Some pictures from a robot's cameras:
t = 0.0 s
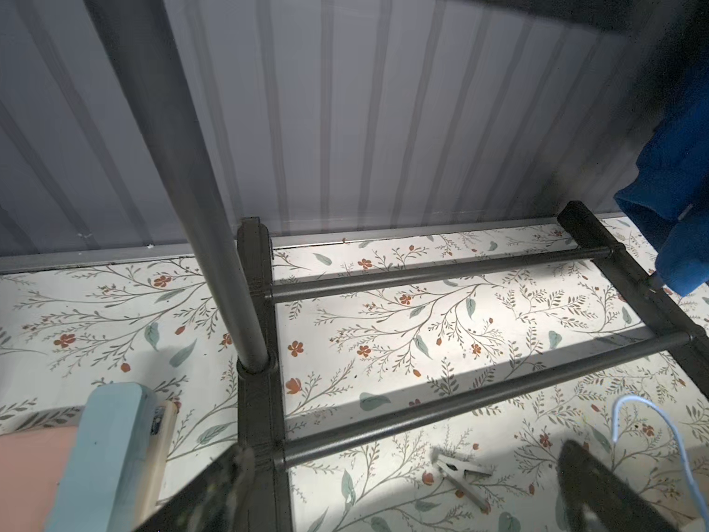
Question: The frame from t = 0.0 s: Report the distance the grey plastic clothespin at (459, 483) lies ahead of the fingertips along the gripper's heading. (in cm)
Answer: Estimated 11.9cm.

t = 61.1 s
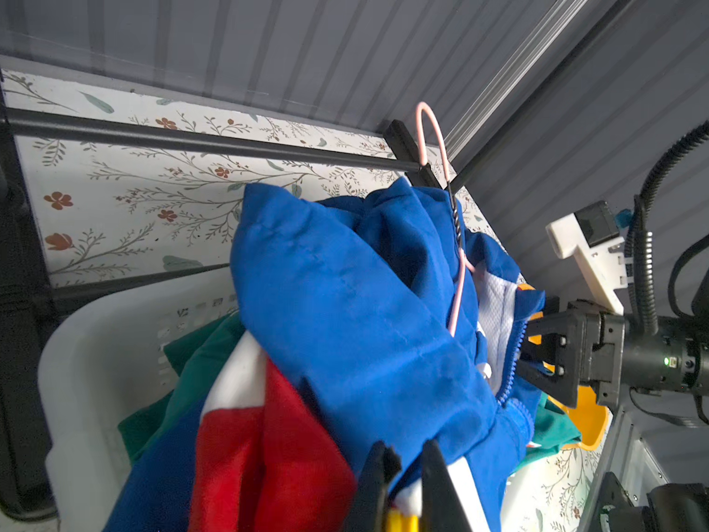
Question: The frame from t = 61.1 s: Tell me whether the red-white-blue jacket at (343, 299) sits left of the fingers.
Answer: yes

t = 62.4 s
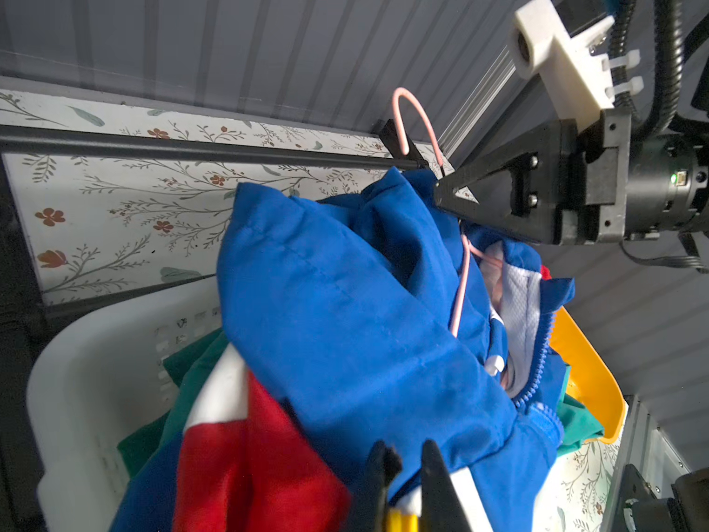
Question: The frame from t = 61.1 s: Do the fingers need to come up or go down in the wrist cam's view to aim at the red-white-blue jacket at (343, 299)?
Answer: Direction: up.

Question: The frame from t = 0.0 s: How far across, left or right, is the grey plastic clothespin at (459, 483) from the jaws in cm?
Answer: Close to 5.4cm to the right.

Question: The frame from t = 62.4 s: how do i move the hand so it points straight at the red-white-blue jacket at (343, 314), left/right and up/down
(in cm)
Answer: 2.2cm to the left and 2.3cm up in the gripper's frame.

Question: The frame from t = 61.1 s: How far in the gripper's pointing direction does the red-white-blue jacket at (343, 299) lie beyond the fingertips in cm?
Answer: 4.9cm forward.

